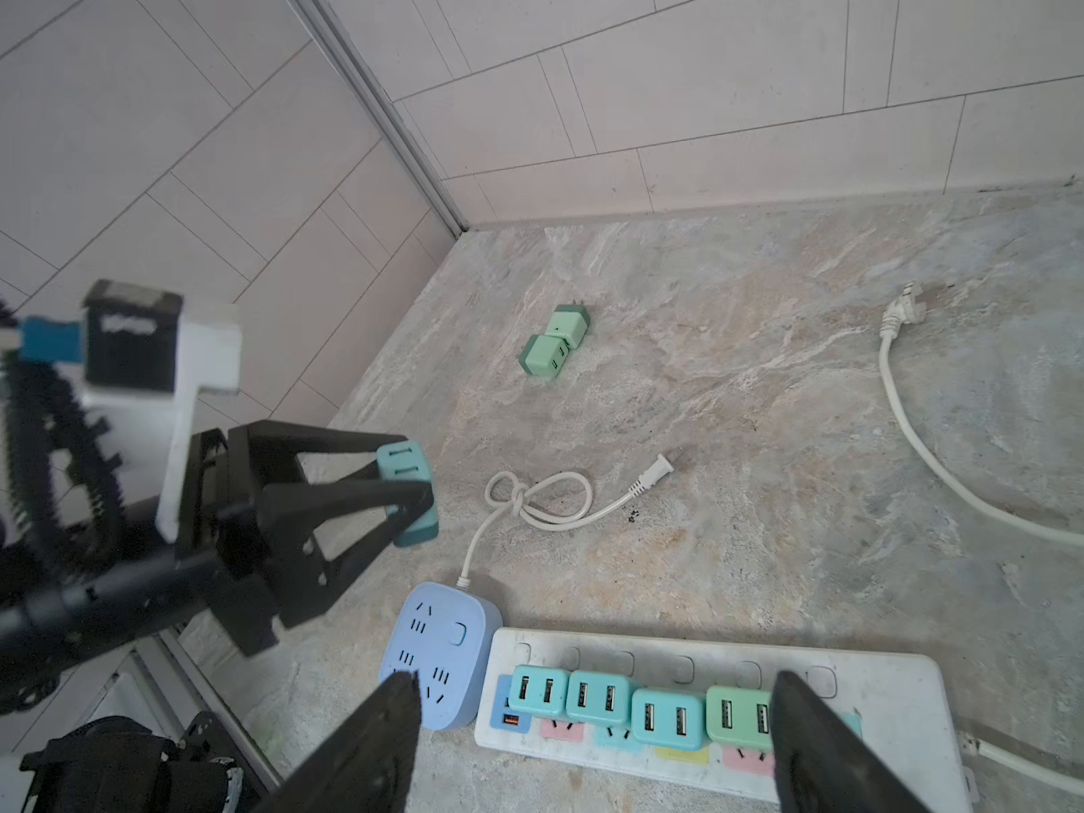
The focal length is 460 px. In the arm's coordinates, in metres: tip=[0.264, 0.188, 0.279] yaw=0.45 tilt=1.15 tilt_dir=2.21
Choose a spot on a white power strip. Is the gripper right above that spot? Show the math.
White power strip: pixel (883, 692)
Where the gripper would land: (749, 768)
Error right in the picture: about 0.083 m
Error up in the picture: about 0.031 m
Picture right, in the arm's axes = (cos(yaw), sin(yaw)) = (cos(0.45), sin(0.45)) = (0.900, 0.435)
Picture up, in the arm's axes = (-sin(yaw), cos(yaw)) = (-0.435, 0.900)
Move = error right * picture right + error up * picture up = 0.083 * (0.900, 0.435) + 0.031 * (-0.435, 0.900) = (0.061, 0.064) m
New position = tip + move = (0.264, 0.188) + (0.061, 0.064) = (0.325, 0.252) m
Distance to move = sqrt(0.061^2 + 0.064^2) = 0.088 m
Lined up (within 0.02 m)? 0.088 >= 0.02, so no
